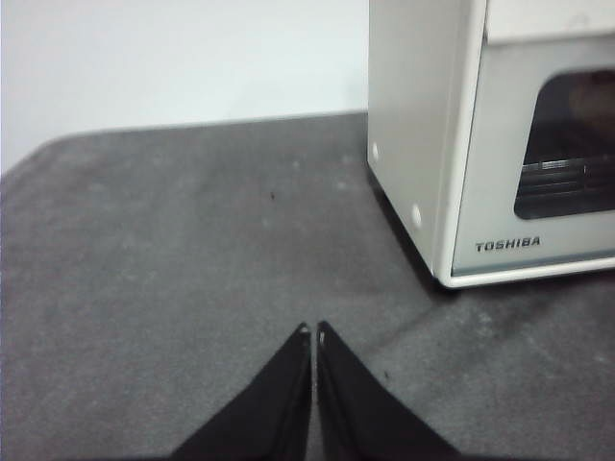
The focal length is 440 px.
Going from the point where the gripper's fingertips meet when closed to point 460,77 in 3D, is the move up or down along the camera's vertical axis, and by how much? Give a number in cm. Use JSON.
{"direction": "up", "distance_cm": 10.3}

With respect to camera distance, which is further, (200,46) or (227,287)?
(200,46)

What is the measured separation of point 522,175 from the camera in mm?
247

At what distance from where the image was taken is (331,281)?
0.337 meters

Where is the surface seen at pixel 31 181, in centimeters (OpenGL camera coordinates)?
(-35.0, 6.2, -54.2)

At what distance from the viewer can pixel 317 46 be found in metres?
0.654

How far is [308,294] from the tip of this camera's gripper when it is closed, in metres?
0.195

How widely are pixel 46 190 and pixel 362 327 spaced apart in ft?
1.404

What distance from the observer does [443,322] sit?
29.2cm

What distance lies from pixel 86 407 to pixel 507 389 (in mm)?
239

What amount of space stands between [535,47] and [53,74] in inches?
26.08

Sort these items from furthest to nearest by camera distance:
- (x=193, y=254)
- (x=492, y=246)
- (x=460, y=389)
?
(x=193, y=254) → (x=492, y=246) → (x=460, y=389)

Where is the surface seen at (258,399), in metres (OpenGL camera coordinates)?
(-0.010, -0.031, -0.080)

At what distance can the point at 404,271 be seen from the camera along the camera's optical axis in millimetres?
342

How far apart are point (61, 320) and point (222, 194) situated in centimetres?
20.8

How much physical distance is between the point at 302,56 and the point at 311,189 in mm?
284

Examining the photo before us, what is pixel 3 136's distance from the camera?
67.3cm

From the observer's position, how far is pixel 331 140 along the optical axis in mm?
601

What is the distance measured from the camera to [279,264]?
1.182 feet

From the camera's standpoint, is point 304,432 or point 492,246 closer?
point 304,432

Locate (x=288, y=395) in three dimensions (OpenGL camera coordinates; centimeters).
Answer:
(-0.5, -3.0, -8.1)

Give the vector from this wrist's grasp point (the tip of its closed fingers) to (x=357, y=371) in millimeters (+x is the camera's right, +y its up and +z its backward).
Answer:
(9, -2, 42)

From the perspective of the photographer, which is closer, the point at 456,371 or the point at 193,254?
the point at 456,371

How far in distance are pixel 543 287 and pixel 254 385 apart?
289 mm

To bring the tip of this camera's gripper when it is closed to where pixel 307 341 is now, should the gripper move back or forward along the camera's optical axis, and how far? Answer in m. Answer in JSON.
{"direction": "back", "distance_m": 0.029}

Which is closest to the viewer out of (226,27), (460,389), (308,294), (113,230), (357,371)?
(357,371)

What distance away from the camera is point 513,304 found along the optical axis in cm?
30.2
